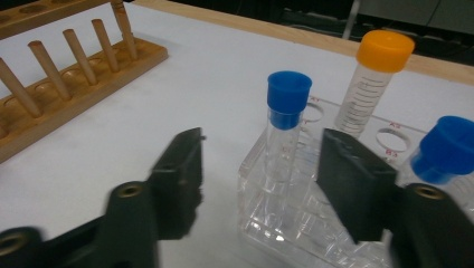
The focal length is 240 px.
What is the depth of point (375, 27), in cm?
178.1
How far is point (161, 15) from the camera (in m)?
0.437
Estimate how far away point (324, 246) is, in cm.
15.6
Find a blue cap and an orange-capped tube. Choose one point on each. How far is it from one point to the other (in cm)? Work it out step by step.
Blue cap: at (290, 84), depth: about 9.1 cm
Orange-capped tube: at (386, 48), depth: about 10.2 cm
Offset in the image plane: about 4.6 cm
Depth offset = 10.2 - 9.1 = 1.1 cm
Total distance = sqrt(offset in the image plane^2 + depth offset^2) = sqrt(4.6^2 + 1.1^2) = 4.7 cm
